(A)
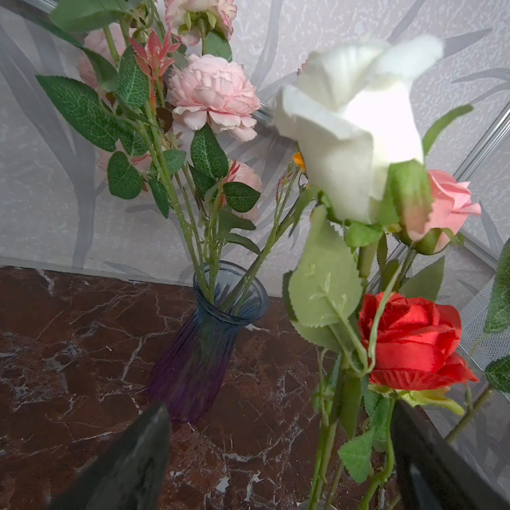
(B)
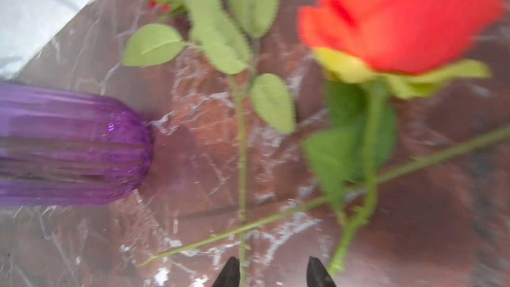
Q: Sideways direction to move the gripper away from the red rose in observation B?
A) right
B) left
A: B
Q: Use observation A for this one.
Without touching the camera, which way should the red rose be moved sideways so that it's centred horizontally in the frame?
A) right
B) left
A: B
